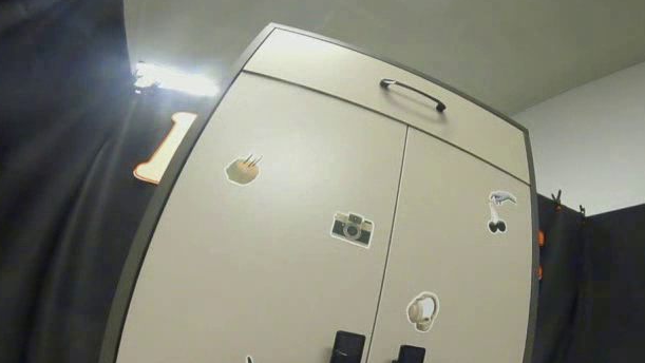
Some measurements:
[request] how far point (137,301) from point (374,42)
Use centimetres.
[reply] 189.4 cm
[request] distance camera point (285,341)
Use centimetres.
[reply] 28.7 cm
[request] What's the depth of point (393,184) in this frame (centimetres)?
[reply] 41.4 cm
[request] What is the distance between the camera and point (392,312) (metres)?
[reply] 0.330 m
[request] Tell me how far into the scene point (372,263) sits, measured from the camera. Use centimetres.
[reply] 35.3 cm
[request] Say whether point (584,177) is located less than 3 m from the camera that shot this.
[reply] Yes
